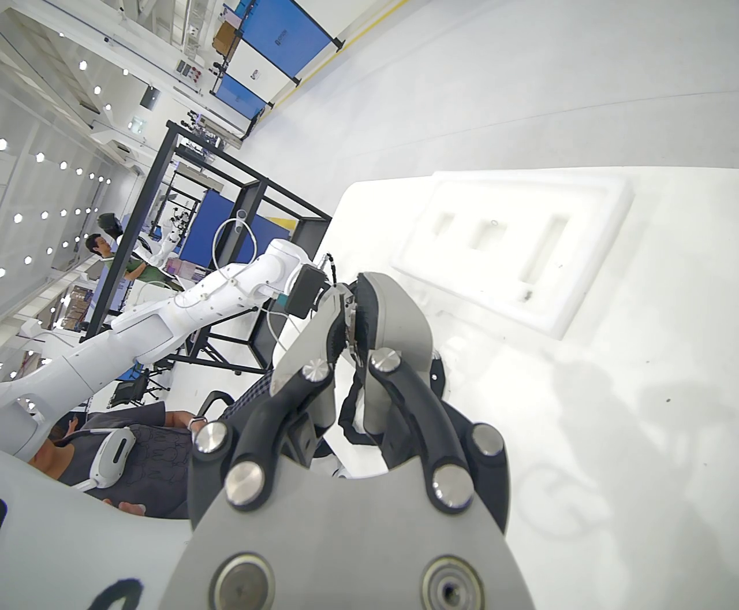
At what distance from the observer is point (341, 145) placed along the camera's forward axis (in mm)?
2335

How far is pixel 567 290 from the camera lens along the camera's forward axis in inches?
12.18

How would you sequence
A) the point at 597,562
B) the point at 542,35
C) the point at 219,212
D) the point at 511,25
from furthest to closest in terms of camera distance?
the point at 219,212, the point at 511,25, the point at 542,35, the point at 597,562

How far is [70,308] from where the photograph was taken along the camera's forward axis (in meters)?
4.57

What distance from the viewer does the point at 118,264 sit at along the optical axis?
2.875ft

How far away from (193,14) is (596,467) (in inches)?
223.90

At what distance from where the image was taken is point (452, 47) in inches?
64.35

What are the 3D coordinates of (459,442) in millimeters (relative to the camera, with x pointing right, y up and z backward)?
(25, -37, -67)

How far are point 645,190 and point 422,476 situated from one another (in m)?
0.44

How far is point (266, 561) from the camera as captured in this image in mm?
49

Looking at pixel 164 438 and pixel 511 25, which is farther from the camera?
pixel 511 25

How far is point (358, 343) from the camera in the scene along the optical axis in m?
0.12

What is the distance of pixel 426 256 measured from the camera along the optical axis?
1.591ft

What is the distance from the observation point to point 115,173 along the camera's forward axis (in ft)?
16.85

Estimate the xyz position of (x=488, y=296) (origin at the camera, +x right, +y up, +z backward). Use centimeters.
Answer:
(18.2, -0.3, -37.8)

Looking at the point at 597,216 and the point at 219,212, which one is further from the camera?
the point at 219,212

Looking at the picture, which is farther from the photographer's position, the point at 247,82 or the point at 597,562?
the point at 247,82

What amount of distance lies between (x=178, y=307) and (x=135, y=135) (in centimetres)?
682.6

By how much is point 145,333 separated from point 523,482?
0.63m

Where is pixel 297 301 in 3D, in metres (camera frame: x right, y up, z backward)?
(-0.078, -0.009, -0.354)

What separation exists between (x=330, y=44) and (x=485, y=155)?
331.0 centimetres

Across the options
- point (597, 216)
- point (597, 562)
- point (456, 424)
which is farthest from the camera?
point (597, 216)

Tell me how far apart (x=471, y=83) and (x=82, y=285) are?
21.490ft
